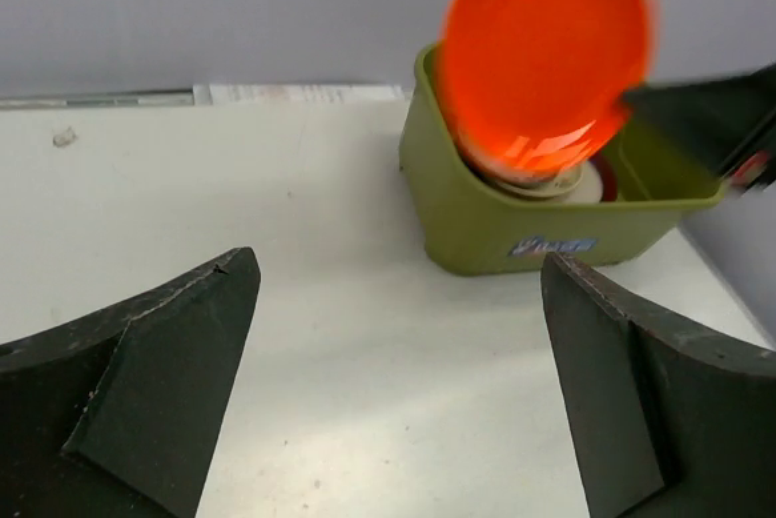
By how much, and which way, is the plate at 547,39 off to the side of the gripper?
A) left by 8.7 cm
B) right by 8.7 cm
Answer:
B
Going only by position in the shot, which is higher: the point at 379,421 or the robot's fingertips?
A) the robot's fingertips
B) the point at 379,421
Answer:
A
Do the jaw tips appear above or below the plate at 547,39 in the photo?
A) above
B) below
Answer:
B
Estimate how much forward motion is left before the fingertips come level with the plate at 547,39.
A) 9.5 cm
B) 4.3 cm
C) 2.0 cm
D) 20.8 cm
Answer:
D
